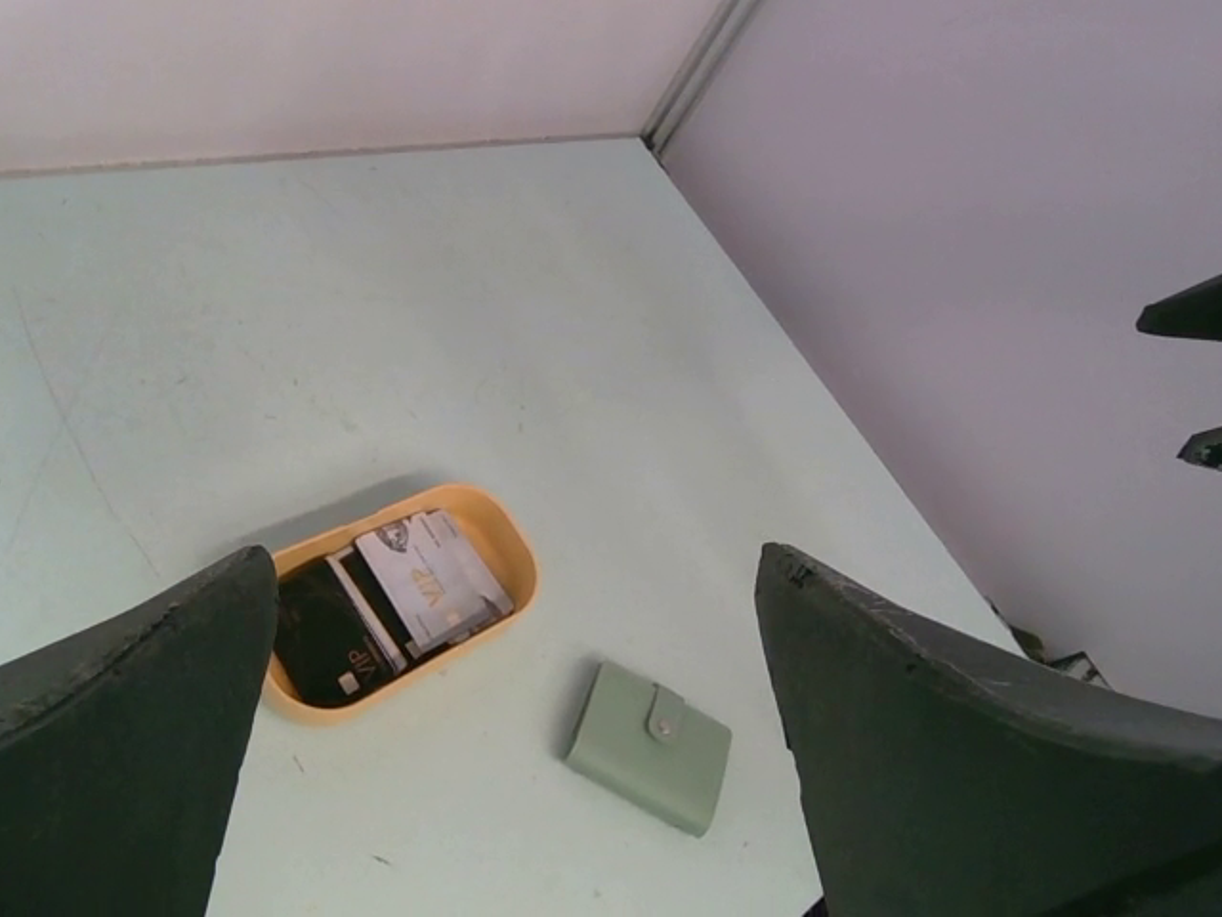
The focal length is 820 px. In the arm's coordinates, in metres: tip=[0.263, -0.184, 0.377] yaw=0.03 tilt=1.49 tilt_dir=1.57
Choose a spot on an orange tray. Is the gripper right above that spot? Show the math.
Orange tray: pixel (487, 526)
Going straight down, the gripper lands at: (256, 867)
Offset right in the image ≈ 0.115 m
Offset up in the image ≈ 0.218 m
Image right, in the arm's axes = (cos(yaw), sin(yaw)) = (cos(0.03), sin(0.03)) = (1.000, 0.030)
Image up, in the arm's axes = (-sin(yaw), cos(yaw)) = (-0.030, 1.000)
Move = offset right × image right + offset up × image up = 0.115 × (1.000, 0.030) + 0.218 × (-0.030, 1.000) = (0.108, 0.221) m
New position = tip + move = (0.263, -0.184) + (0.108, 0.221) = (0.371, 0.037) m
Distance to move = √(0.108² + 0.221²) = 0.246 m
Lined up (within 0.02 m)? 0.246 ≥ 0.02, so no
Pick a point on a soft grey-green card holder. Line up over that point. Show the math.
Soft grey-green card holder: pixel (646, 746)
Going straight down, the gripper lands at: (256, 867)
Offset right in the image ≈ 0.232 m
Offset up in the image ≈ 0.083 m
Image right, in the arm's axes = (cos(yaw), sin(yaw)) = (cos(0.03), sin(0.03)) = (1.000, 0.030)
Image up, in the arm's axes = (-sin(yaw), cos(yaw)) = (-0.030, 1.000)
Move = offset right × image right + offset up × image up = 0.232 × (1.000, 0.030) + 0.083 × (-0.030, 1.000) = (0.230, 0.090) m
New position = tip + move = (0.263, -0.184) + (0.230, 0.090) = (0.493, -0.094) m
Distance to move = √(0.230² + 0.090²) = 0.247 m
Lined up to begin with (within 0.02 m)? 0.247 ≥ 0.02, so no
